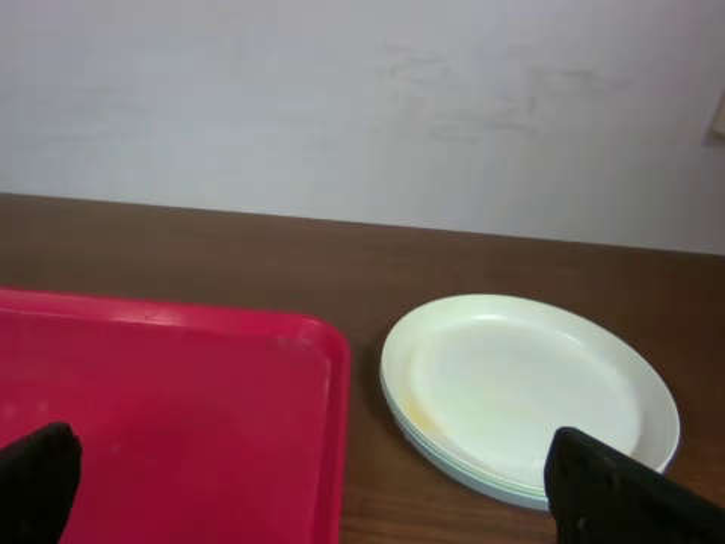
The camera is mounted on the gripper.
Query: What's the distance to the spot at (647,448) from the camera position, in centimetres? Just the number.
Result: 32.0
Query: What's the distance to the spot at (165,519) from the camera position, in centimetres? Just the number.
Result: 25.3
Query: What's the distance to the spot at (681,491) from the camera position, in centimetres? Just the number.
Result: 7.2
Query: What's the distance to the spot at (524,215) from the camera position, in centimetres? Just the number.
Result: 62.2
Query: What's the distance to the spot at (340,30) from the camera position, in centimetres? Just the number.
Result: 52.8
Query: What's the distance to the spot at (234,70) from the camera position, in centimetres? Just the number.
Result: 54.9
